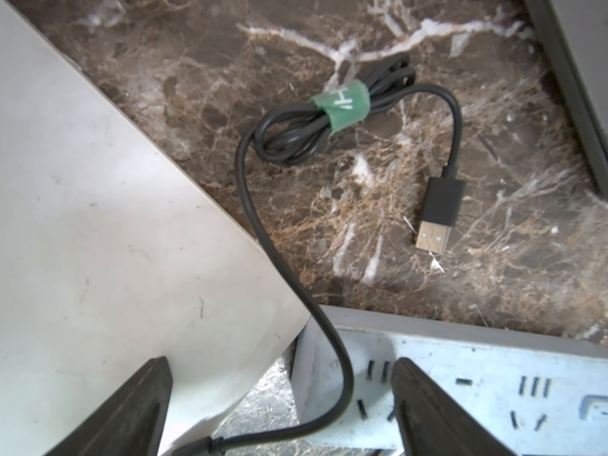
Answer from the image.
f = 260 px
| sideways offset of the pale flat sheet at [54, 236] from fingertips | 7.8 centimeters left. |
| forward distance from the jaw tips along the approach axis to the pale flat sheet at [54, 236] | 1.6 centimeters. |
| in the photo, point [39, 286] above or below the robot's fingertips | Above. |
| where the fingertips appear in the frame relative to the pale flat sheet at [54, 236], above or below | Below. |
